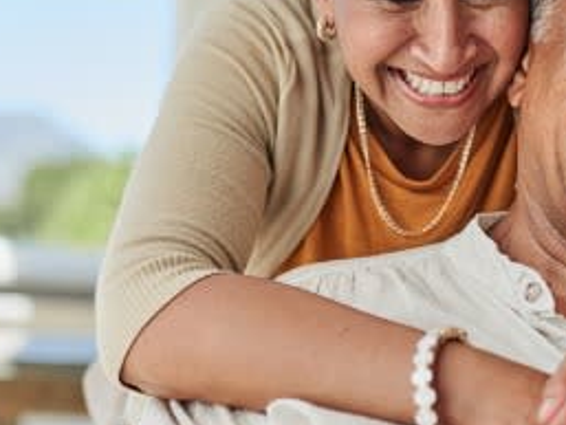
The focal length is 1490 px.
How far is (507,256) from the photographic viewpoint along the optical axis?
178cm

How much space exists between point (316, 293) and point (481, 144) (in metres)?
0.54

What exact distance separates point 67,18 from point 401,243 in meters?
9.73

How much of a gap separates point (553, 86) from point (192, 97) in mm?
469

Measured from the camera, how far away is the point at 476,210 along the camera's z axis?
207 centimetres

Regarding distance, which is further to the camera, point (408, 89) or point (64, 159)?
point (64, 159)

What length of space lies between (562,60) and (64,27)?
10.1 meters

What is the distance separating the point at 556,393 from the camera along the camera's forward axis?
1.31 m

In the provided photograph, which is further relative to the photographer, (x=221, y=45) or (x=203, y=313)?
(x=221, y=45)

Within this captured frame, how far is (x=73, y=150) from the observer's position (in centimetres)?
1205

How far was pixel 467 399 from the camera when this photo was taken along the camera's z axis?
4.48ft

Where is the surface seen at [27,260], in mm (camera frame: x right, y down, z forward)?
(-862, 166, 5200)

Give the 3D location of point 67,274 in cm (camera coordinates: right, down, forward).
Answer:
(-75, 22, 534)

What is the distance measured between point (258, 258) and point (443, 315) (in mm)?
482

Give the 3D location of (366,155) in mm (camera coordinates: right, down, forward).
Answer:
(116, -79, 2068)

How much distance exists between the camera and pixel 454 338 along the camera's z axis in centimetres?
143

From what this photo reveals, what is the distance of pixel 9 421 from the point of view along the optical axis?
161 inches

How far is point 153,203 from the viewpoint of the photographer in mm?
1769

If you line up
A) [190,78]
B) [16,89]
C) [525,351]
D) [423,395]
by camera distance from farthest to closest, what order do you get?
[16,89], [190,78], [525,351], [423,395]

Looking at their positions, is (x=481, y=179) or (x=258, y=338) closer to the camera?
(x=258, y=338)

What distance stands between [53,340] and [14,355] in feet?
2.91

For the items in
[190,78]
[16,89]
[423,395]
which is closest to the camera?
[423,395]

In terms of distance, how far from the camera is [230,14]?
6.77 ft
